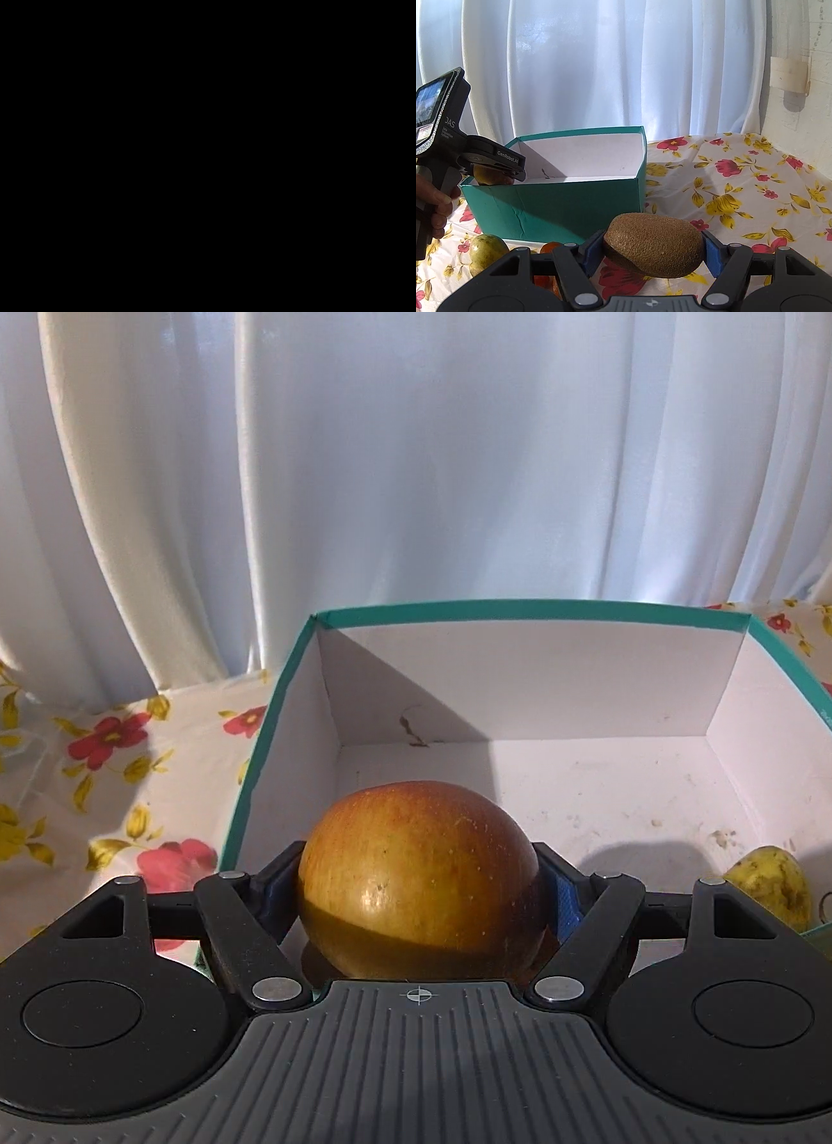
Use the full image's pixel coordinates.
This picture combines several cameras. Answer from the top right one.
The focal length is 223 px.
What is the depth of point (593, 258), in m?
0.102
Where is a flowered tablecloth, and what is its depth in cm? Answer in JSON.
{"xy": [783, 189], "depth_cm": 41.1}
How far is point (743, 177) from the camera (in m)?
0.460
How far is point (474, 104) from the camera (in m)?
0.410
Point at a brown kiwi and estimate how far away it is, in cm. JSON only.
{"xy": [653, 244], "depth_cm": 11.2}
